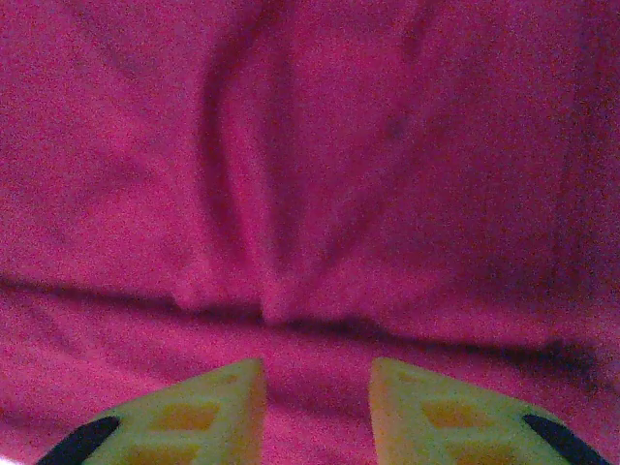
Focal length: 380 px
Question: Is it more than 0.2 m from the camera to the t-shirt at [310, 174]?
Answer: no

Question: What is the depth value of the surface at [77, 25]? Roughly is fine.
Answer: 0.17 m

Question: I'd like the distance from the camera to the surface at [132, 130]. Roughly is fine.
Answer: 0.17 m

Question: Camera-to-surface at [192, 327] range? Roughly is fine.
Answer: 0.17 m

Question: Which of the surface at [113, 332] and the surface at [502, 175] is the camera farther from?
Answer: the surface at [113, 332]

Question: If you measured straight from the t-shirt at [310, 174] to the surface at [192, 327] with a ruler, what would you get? Roughly is fine.
Answer: 0.09 m

Question: Estimate how far from the lens the surface at [138, 201] is. Roughly is fine.
Answer: 0.17 m

